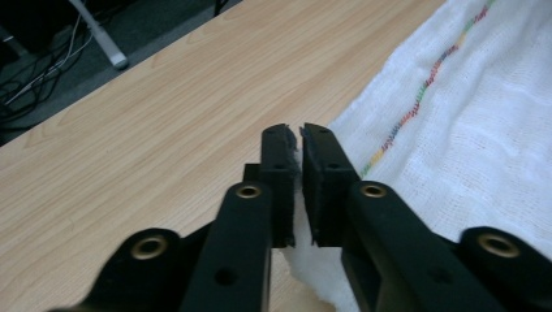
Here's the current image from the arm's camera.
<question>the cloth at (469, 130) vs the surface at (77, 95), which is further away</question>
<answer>surface at (77, 95)</answer>
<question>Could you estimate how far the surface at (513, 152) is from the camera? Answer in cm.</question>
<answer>16.1</answer>
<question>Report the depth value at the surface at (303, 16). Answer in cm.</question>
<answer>27.2</answer>
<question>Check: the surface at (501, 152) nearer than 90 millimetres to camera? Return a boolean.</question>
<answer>false</answer>
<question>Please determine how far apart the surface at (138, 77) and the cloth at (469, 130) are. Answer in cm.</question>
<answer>26.5</answer>
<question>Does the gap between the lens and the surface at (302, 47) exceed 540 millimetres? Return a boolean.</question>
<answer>false</answer>
